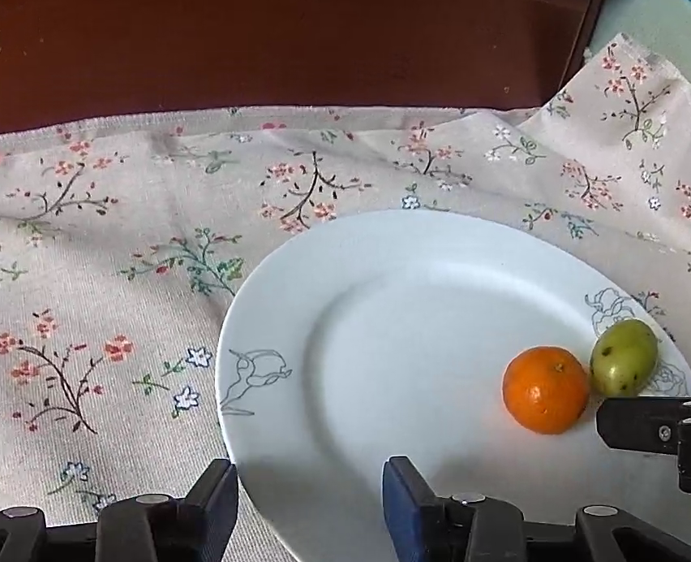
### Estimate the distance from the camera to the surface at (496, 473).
193 millimetres

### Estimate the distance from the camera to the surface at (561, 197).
362 millimetres

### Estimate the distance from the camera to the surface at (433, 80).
365 millimetres

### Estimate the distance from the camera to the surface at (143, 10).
264 millimetres

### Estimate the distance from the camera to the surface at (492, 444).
202 millimetres

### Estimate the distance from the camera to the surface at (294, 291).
231 millimetres

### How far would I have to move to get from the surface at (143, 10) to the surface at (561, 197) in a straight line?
264 millimetres

